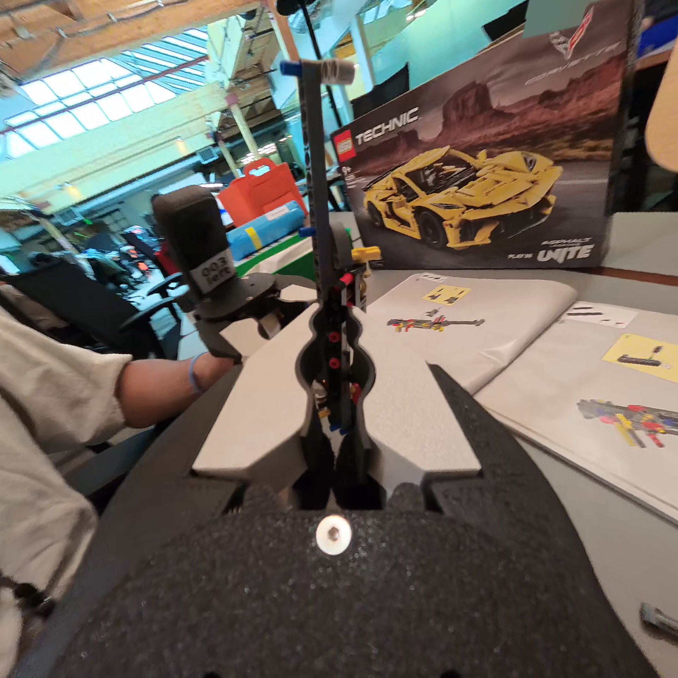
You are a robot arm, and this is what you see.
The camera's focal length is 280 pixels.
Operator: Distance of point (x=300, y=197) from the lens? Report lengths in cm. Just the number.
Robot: 146.3
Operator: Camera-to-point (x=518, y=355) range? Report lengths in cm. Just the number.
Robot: 29.7
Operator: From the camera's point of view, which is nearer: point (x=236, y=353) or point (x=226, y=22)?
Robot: point (x=236, y=353)
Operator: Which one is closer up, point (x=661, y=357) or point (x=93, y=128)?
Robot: point (x=661, y=357)
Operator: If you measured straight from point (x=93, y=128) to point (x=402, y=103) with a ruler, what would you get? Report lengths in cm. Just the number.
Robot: 694.5
